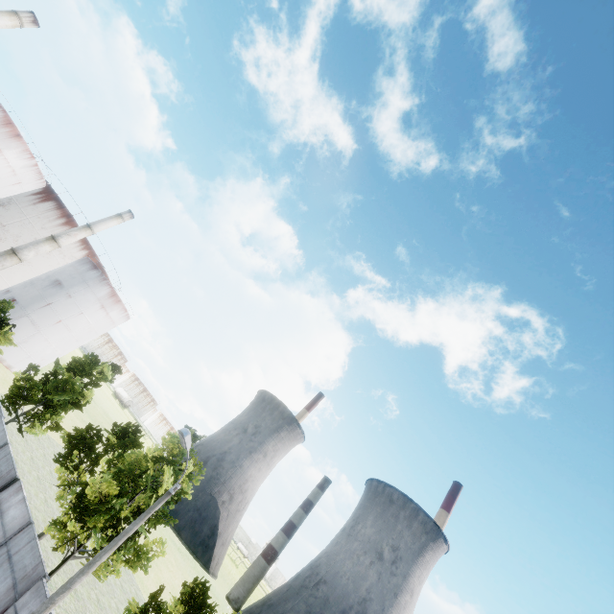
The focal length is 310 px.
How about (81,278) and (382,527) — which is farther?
(382,527)

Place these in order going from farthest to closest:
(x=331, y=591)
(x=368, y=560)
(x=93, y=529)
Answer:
(x=368, y=560) > (x=331, y=591) > (x=93, y=529)

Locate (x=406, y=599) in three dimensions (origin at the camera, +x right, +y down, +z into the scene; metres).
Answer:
(21.81, 64.17, 67.44)

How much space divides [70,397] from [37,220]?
232 feet

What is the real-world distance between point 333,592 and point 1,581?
246 ft

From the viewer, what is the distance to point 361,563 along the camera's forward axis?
6950cm

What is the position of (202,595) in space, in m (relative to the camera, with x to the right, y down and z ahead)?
(-4.61, 12.78, 13.61)

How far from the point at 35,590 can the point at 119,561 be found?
4.10m

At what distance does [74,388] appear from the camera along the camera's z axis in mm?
23203

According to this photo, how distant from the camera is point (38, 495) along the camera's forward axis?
2641 cm

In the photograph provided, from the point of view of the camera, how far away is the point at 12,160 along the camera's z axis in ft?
125

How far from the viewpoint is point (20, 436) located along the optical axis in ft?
104

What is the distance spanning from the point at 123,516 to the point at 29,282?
162 feet

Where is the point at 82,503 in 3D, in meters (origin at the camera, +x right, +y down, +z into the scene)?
(-10.10, 8.81, 13.79)

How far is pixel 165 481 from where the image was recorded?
51.1 ft

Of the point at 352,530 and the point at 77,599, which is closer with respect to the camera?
the point at 77,599

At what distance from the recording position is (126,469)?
15734 mm

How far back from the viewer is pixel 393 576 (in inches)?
2687

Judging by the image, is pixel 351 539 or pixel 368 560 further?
pixel 351 539

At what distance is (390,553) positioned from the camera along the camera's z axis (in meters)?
70.9

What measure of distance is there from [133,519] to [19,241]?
81.5 m

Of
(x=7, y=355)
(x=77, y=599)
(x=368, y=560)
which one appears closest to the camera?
(x=77, y=599)

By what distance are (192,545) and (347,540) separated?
1516 inches
